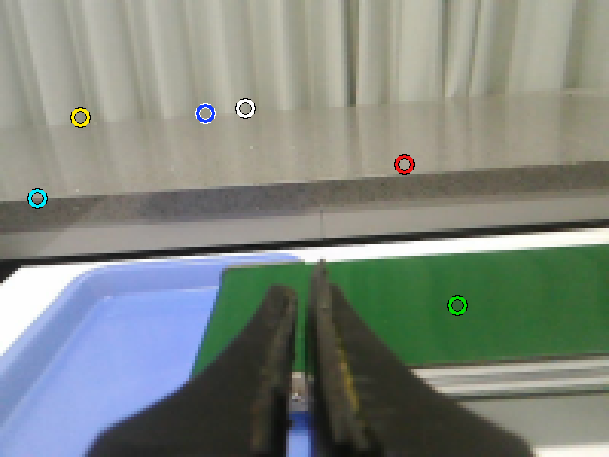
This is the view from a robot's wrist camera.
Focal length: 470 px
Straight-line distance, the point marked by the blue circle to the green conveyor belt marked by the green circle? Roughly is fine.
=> 92 cm.
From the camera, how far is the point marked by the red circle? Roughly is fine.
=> 64 cm.
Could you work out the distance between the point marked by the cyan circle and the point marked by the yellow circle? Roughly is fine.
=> 61 cm.
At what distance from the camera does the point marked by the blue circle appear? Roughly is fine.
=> 115 cm.
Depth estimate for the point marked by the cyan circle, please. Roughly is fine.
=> 61 cm.
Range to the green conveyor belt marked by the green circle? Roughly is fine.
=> 36 cm.
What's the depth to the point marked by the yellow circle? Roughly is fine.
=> 114 cm.
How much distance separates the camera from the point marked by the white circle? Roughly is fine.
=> 115 cm.
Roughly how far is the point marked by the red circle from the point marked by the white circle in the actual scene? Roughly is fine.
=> 61 cm.
